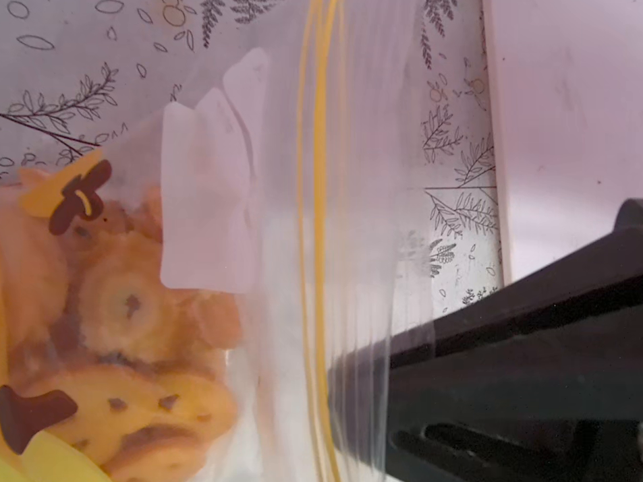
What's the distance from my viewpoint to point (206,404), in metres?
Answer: Around 0.16 metres.
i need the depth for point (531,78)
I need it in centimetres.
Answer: It's 30 centimetres away.
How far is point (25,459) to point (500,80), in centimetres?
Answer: Close to 29 centimetres.
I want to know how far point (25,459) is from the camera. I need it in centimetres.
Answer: Roughly 14 centimetres from the viewpoint.
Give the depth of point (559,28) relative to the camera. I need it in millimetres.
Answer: It's 309 millimetres away.
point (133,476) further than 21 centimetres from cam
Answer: no
